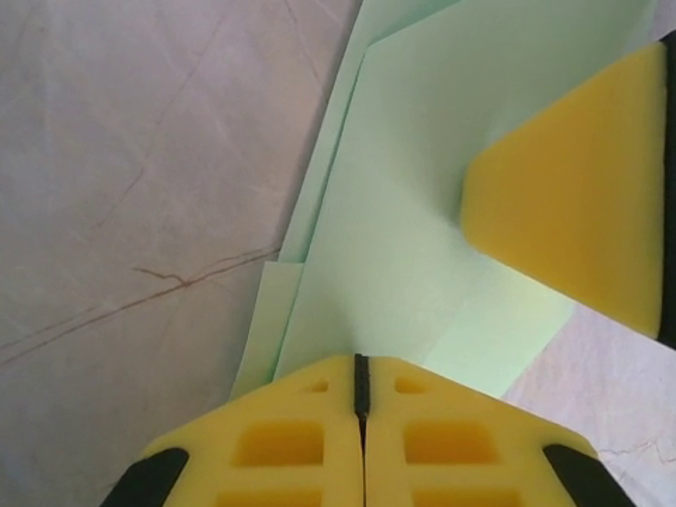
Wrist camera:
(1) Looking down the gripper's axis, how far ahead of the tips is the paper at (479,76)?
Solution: about 4.1 cm
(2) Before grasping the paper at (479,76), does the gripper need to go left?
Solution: no
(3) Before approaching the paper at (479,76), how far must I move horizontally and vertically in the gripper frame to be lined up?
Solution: right: 2.4 cm / up: 4.2 cm
